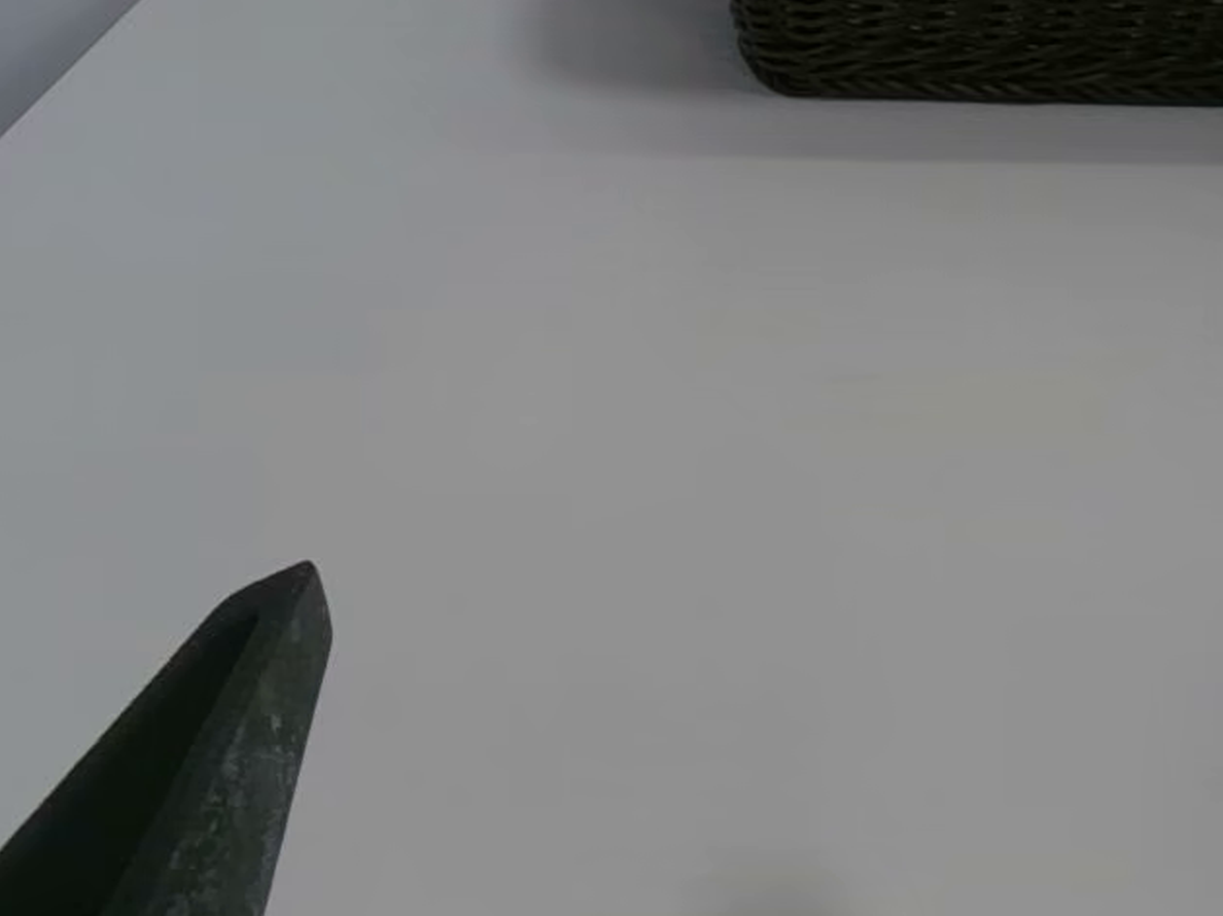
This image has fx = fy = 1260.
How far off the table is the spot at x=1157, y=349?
0.0 cm
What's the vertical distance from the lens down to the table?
17.3 cm
